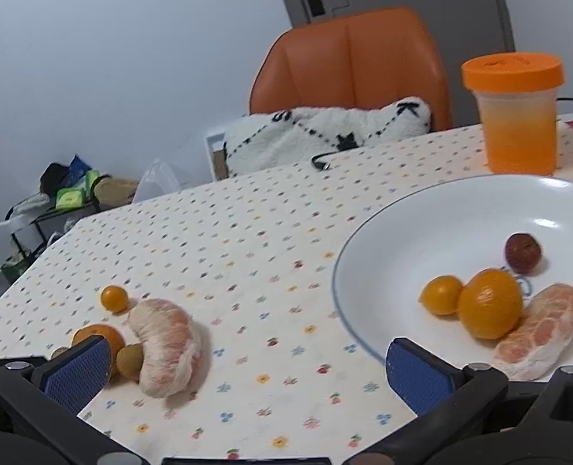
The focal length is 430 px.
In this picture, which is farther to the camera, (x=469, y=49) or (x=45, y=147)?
(x=45, y=147)

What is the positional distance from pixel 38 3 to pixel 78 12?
0.237 meters

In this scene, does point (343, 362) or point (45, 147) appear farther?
point (45, 147)

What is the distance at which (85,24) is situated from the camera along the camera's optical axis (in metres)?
1.604

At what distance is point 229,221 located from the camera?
0.467 metres

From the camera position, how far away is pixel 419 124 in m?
0.793

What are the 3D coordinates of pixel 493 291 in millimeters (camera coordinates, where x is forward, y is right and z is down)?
(205, 109, 30)

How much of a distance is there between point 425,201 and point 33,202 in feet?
6.845

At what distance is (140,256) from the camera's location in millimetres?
455

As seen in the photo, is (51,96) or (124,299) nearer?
(124,299)

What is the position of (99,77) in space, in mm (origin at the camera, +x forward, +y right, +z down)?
(1727, -831, -707)

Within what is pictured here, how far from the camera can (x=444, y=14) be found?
1487 millimetres

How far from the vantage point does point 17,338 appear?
14.43 inches

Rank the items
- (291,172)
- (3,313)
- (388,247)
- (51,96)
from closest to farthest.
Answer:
(388,247) → (3,313) → (291,172) → (51,96)

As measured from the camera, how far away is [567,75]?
1.139m

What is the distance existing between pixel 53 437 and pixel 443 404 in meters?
0.071

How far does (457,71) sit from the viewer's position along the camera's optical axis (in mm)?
1595

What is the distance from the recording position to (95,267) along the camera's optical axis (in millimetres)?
464

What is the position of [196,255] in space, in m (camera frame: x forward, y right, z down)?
(0.420, -0.089, 0.023)

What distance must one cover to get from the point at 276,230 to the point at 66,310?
230 millimetres

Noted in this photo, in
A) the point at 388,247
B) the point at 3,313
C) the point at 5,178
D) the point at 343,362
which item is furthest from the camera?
the point at 5,178

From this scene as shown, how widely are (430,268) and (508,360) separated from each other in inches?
4.26

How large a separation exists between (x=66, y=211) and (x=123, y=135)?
0.446 m
